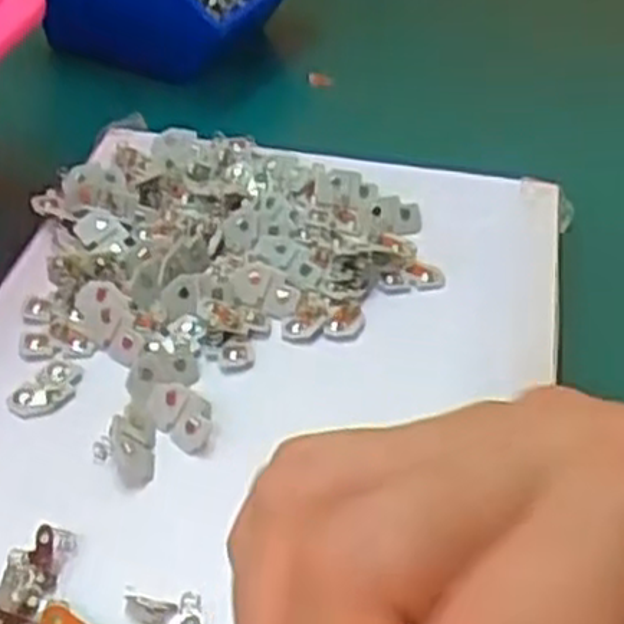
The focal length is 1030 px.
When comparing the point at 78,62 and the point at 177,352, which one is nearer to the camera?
the point at 177,352

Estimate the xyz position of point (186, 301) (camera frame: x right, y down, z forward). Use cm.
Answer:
(-4.5, -0.4, 36.7)

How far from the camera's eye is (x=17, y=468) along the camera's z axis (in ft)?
1.04

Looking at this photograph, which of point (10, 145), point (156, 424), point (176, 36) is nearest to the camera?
point (156, 424)

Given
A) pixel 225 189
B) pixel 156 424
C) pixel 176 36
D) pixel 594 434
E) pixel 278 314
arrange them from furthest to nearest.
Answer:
pixel 176 36
pixel 225 189
pixel 278 314
pixel 156 424
pixel 594 434

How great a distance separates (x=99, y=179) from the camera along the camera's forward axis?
0.43 m

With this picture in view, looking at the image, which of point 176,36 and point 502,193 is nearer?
point 502,193

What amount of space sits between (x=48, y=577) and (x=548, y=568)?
18.1 cm

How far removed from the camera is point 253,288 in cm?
37.5

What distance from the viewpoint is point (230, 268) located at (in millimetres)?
384

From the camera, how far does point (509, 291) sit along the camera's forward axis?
1.327 feet

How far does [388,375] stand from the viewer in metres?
0.36

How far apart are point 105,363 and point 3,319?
0.147 feet

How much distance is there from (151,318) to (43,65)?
0.943ft

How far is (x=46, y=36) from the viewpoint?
0.58 metres

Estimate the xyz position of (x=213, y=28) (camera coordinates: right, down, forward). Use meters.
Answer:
(-0.049, -0.142, 0.513)

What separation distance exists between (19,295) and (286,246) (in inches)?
3.98

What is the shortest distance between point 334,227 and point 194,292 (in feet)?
0.24

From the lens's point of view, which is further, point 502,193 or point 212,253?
point 502,193

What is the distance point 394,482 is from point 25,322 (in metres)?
0.23

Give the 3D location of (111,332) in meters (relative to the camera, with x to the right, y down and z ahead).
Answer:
(-0.070, 0.007, 0.355)

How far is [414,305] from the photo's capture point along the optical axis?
388mm

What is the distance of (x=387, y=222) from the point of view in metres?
0.41
